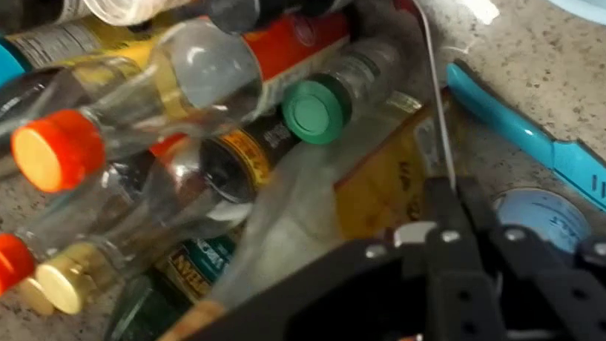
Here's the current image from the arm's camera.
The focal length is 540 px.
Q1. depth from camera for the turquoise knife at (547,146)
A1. Maybe 36.4 centimeters.

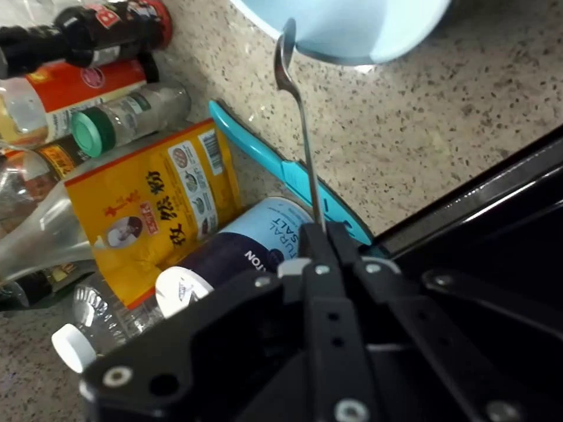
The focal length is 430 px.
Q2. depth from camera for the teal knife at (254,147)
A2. Maybe 39.7 centimeters.

